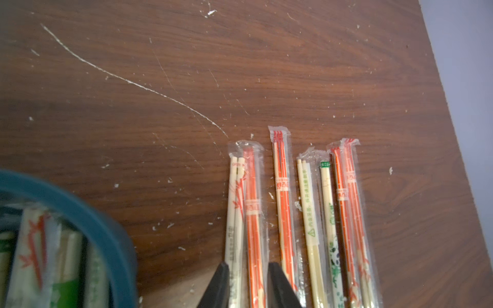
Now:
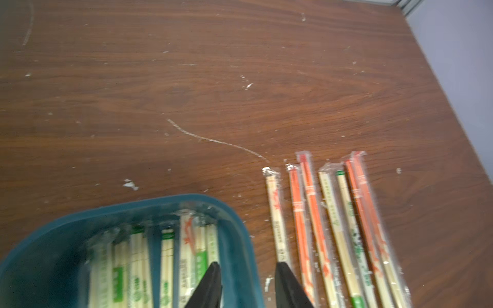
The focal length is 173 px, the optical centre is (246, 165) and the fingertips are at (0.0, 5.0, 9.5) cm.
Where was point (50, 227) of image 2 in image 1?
out of view
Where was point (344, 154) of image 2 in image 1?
[333, 140]
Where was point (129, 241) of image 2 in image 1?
out of view
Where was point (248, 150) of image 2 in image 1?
[195, 111]
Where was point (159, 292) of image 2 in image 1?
out of view
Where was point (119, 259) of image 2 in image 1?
out of view
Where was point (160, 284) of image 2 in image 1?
out of view
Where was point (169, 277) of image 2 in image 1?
out of view
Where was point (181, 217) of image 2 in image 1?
[25, 213]
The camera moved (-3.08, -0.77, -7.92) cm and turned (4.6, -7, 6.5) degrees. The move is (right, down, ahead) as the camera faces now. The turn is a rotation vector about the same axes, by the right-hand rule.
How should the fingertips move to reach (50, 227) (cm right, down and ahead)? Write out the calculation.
Match in image 1: out of view, so can't triangulate
Depth by eye: about 11.1 cm
Right of the camera: about -12.7 cm
Down from the camera: about 3.7 cm
Offset = (right, down, depth) - fingertips = (-12.7, 3.7, 11.1) - (0.0, 5.0, 9.5) = (-12.7, -1.3, 1.6) cm
Between the fingers? no
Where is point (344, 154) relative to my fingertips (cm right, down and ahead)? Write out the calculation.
Match in image 1: (333, 140)
Lens distortion: small
Without the rotation = (333, 140) rotated by (-4.6, 7, -6.5) degrees = (357, 141)
Shift in x = 357 - 344 = 13 px
Pixels from centre = 357 - 246 = 111 px
Depth = (focal length * move right - pixels from centre * move ahead) / shift = (173 * (-3.08) - 111 * (-7.92)) / 13 = (-532.84 - (-879.12)) / 13 = 346.28 / 13 = 26.6 cm
Right of the camera = (x - centre x) * depth / focal length = (344 - 246) * 26.6 / 173 = 15.1 cm
Down from the camera = (y - centre y) * depth / focal length = (154 - 165) * 26.6 / 173 = -1.7 cm
Offset = (right, down, depth) - fingertips = (15.1, -1.7, 26.6) - (0.0, 5.0, 9.5) = (15.1, -6.7, 17.1) cm
Between the fingers? no
